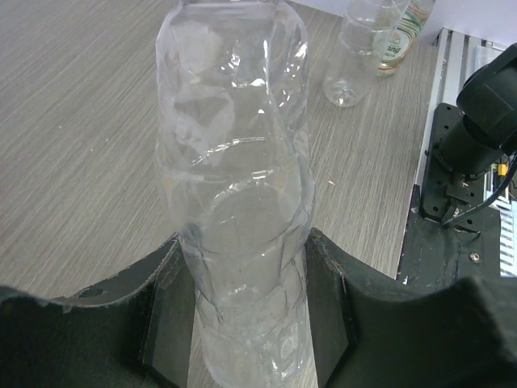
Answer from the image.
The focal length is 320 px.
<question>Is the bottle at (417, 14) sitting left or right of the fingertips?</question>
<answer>right</answer>
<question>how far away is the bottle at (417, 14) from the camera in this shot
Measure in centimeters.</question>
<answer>~40.5 centimeters</answer>
